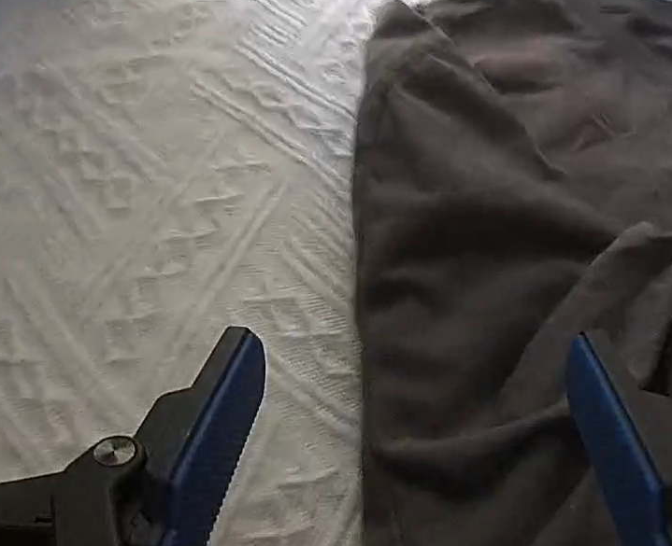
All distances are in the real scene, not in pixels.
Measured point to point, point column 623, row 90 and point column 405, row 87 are 106 millimeters apart.
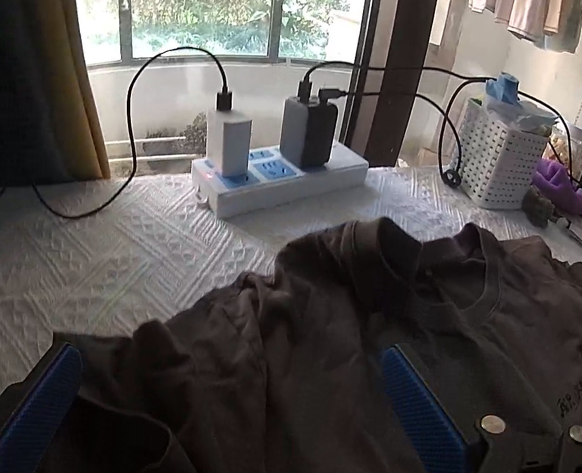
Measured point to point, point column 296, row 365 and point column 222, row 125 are 206 millimeters apart.
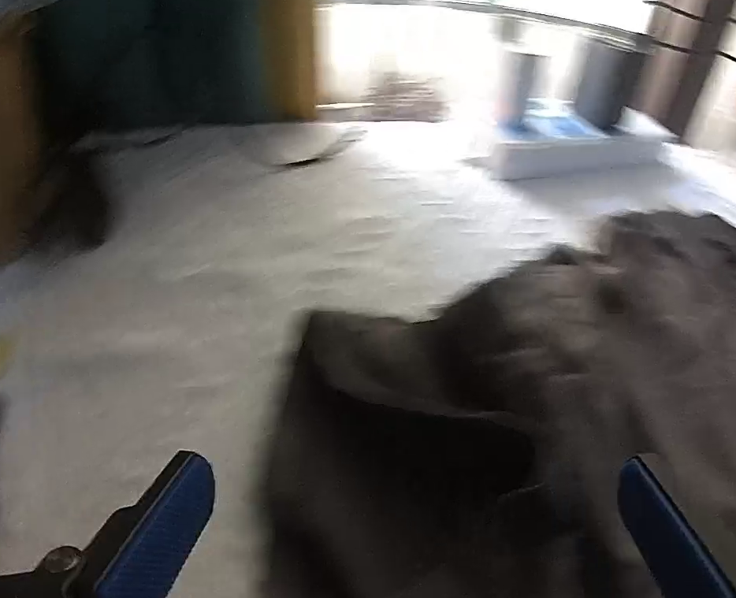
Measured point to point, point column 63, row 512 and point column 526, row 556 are 165 millimeters apart.
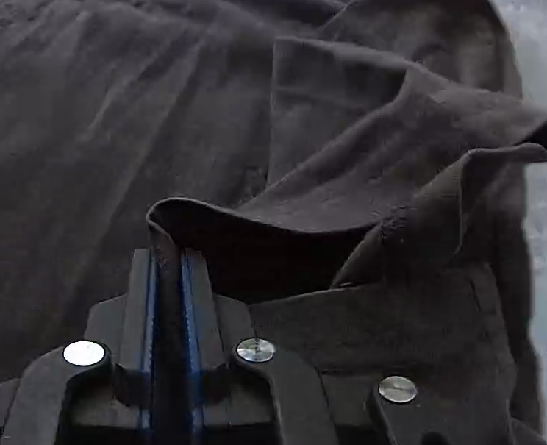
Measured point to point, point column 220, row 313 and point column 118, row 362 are 24 millimeters apart.
